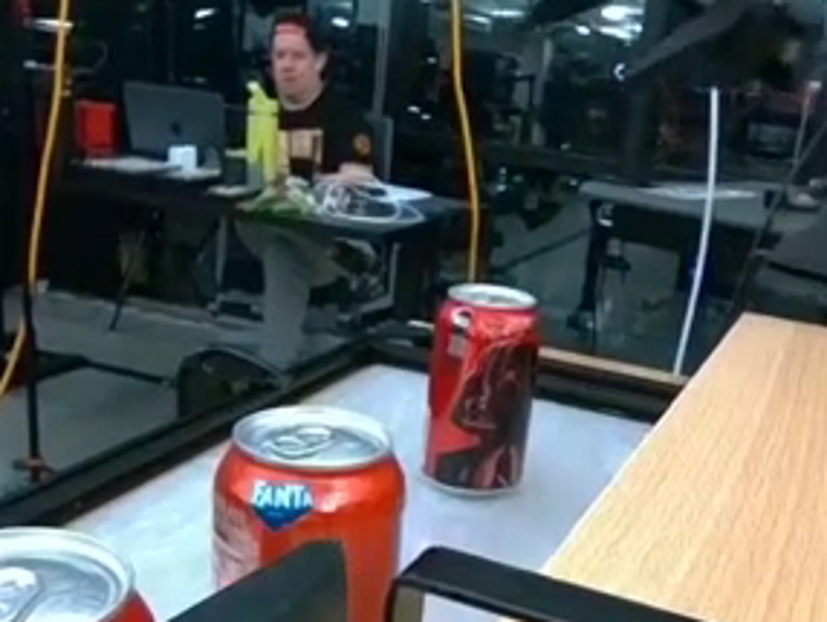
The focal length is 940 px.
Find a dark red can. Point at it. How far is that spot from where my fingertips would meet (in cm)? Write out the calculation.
Where the fingertips would meet: pixel (604, 577), depth: about 11.0 cm
Dark red can: pixel (484, 392), depth: about 55.8 cm
Ahead = object depth - fingertip depth = 55.8 - 11.0 = 44.8 cm
Right of the fingertips: about -3.0 cm
Down from the fingertips: about -3.2 cm
Distance = sqrt(ahead^2 + right^2 + down^2) = sqrt(44.8^2 + (-3.0)^2 + (-3.2)^2) = 45.0 cm
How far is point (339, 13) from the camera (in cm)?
325.5
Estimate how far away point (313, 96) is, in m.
2.62
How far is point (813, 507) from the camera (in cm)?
25.3
